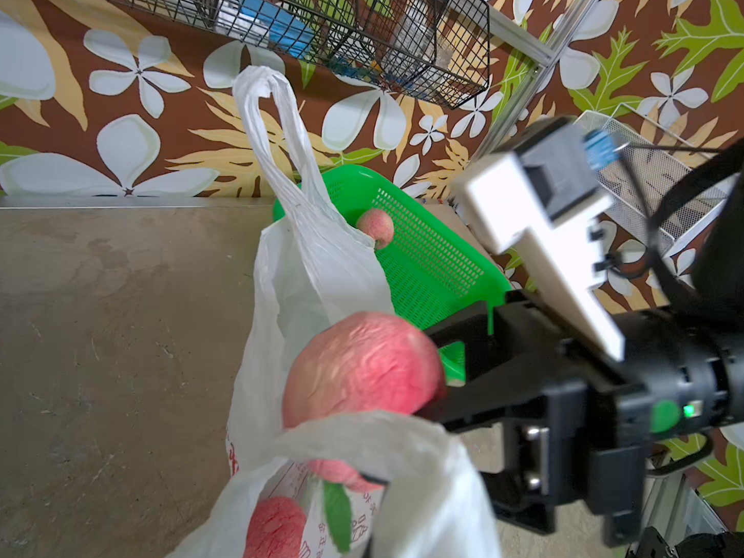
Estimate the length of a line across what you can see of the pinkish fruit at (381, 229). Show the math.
Real span ≈ 6.8 cm
Edges: (365, 212), (391, 241)
Span in pixels = sqrt((391 - 365)^2 + (241 - 212)^2) = 39 px
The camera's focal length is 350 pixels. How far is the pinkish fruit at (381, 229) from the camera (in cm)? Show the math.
Distance from the camera = focal length * real span / span in pixels = 350 * 6.8 / 39 = 61.0 cm
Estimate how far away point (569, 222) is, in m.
0.13
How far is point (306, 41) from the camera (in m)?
0.34
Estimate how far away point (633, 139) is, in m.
0.69
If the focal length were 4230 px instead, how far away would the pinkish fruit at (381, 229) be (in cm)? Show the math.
Distance from the camera = focal length * real span / span in pixels = 4230 * 6.8 / 39 = 737.5 cm
